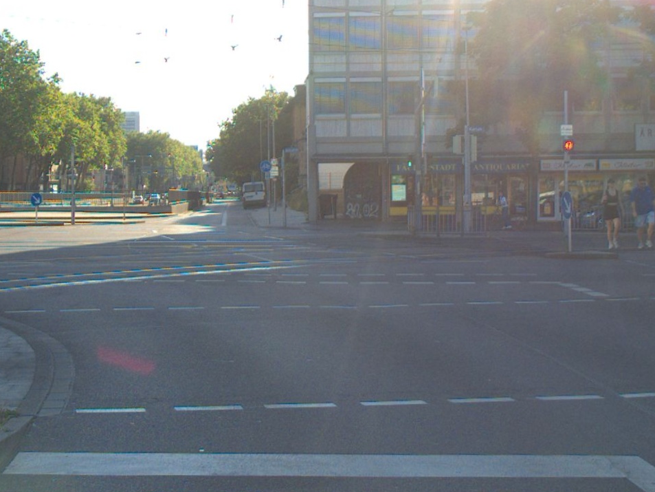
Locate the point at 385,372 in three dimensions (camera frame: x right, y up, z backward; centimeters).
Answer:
(48, -102, -955)

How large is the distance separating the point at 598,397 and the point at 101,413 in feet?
12.3

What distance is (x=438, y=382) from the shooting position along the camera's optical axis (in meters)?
9.12

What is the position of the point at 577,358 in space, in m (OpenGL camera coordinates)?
(2.32, -0.98, -10.61)

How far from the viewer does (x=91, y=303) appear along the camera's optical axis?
15.1m

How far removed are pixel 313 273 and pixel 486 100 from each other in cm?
3468

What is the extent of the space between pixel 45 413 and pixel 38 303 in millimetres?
7509

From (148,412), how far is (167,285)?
1020 cm

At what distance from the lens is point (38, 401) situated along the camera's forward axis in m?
8.01

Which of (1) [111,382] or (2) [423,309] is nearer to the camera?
(1) [111,382]

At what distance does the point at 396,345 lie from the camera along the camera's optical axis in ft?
36.9

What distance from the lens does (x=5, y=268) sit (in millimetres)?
21852

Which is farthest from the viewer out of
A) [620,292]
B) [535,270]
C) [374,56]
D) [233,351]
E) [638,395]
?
[374,56]

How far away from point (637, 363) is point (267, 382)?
3.46m

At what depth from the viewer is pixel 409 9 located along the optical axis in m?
54.8

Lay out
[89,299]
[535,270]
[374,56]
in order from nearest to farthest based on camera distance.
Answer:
1. [89,299]
2. [535,270]
3. [374,56]

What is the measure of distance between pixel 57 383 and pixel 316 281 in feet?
34.1

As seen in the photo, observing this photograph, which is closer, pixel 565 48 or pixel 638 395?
pixel 638 395

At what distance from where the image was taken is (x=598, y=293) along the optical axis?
16.8m

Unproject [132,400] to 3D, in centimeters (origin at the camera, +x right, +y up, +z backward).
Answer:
(-143, -108, -813)

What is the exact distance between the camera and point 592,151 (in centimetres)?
5338

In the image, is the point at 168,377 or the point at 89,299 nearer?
the point at 168,377

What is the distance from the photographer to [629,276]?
19652 millimetres
